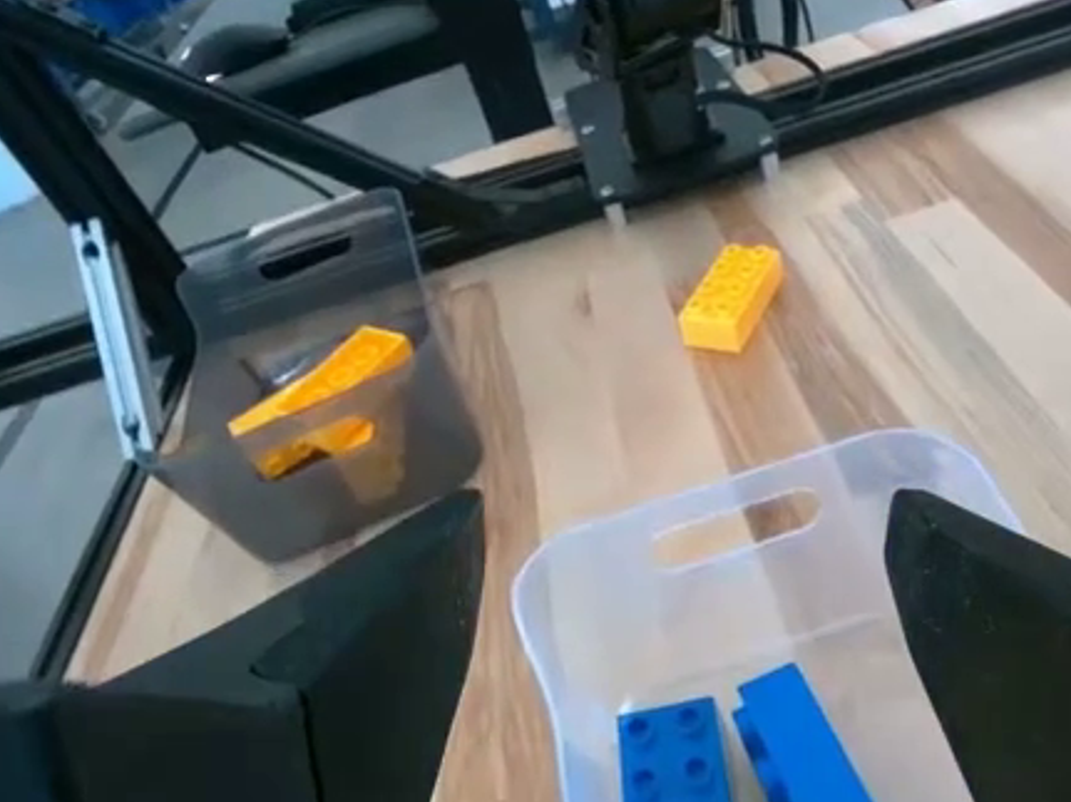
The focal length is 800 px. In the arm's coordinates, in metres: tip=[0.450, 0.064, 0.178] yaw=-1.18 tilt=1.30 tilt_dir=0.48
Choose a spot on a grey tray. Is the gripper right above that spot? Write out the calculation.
Grey tray: pixel (418, 423)
Where the gripper would land: below the picture
Error right in the picture ≈ -0.135 m
Error up in the picture ≈ 0.198 m
Picture right, in the arm's axes = (cos(yaw), sin(yaw)) = (cos(-1.18), sin(-1.18)) = (0.381, -0.925)
Picture up, in the arm's axes = (-sin(yaw), cos(yaw)) = (0.925, 0.381)
Move = error right × picture right + error up × picture up = -0.135 × (0.381, -0.925) + 0.198 × (0.925, 0.381) = (0.132, 0.200) m
Target = tip + move = (0.450, 0.064) + (0.132, 0.200) = (0.582, 0.264) m
Distance to move = √(0.132² + 0.200²) = 0.240 m
Lined up (within 0.02 m)? 0.240 ≥ 0.02, so no
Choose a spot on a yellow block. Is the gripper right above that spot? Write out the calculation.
Yellow block: pixel (729, 299)
Where the gripper would land: below the picture
Error right in the picture ≈ 0.008 m
Error up in the picture ≈ 0.278 m
Picture right, in the arm's axes = (cos(yaw), sin(yaw)) = (cos(-1.18), sin(-1.18)) = (0.381, -0.925)
Picture up, in the arm's axes = (-sin(yaw), cos(yaw)) = (0.925, 0.381)
Move = error right × picture right + error up × picture up = 0.008 × (0.381, -0.925) + 0.278 × (0.925, 0.381) = (0.260, 0.099) m
Target = tip + move = (0.450, 0.064) + (0.260, 0.099) = (0.710, 0.163) m
Distance to move = √(0.260² + 0.099²) = 0.278 m
Lined up (within 0.02 m)? 0.278 ≥ 0.02, so no
